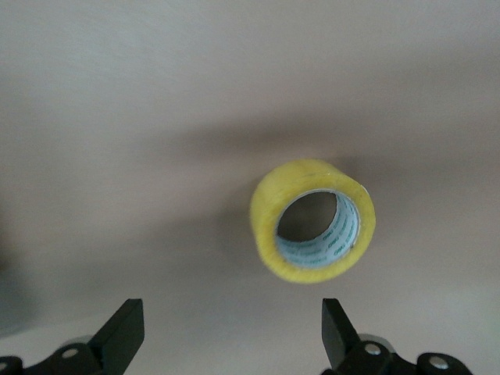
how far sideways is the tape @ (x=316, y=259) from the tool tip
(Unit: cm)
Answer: Right by 7.1 cm.
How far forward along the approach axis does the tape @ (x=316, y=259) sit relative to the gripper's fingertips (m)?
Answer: 0.123 m.
